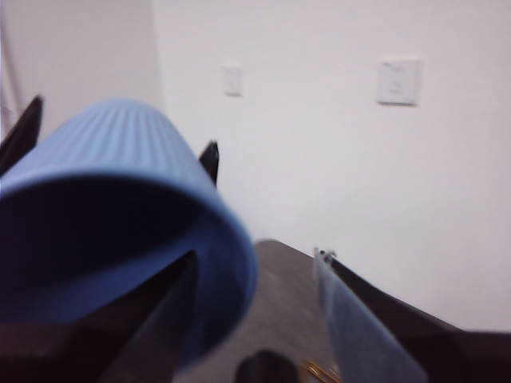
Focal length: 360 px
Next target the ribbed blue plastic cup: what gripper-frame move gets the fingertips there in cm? 7 to the left, 1 up, 4 forward
